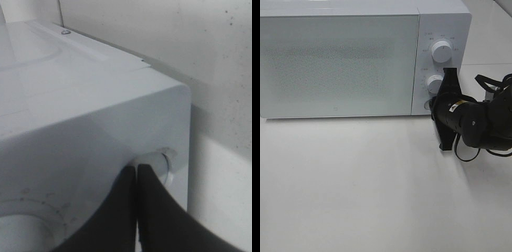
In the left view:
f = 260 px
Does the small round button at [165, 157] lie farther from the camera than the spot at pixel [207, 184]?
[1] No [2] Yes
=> 1
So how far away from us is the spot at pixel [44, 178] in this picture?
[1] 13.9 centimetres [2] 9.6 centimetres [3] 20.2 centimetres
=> 2
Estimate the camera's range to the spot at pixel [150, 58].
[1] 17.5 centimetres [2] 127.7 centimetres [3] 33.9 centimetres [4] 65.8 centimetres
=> 1
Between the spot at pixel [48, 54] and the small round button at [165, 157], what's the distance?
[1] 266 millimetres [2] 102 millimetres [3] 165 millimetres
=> 2
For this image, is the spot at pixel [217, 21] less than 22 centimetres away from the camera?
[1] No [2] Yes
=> 2
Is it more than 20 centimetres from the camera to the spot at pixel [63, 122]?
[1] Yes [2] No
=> 2
